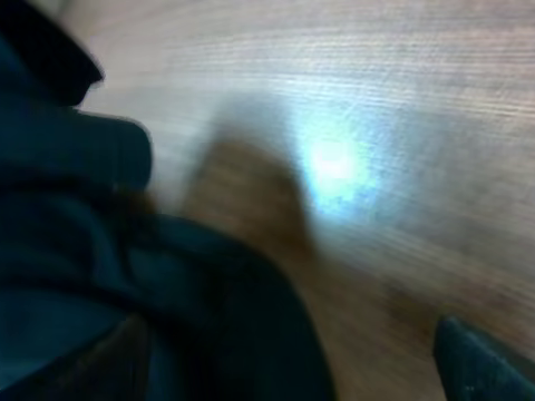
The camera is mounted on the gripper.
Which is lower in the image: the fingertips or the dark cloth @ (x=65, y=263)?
The fingertips are lower in the image.

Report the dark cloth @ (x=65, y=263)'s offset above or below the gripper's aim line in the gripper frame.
You'd move 0.033 m down.

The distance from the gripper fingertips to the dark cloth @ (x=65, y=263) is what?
It measures 0.146 m.

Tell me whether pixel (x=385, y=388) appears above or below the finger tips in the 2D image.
Pixel (x=385, y=388) appears below the finger tips in the 2D image.

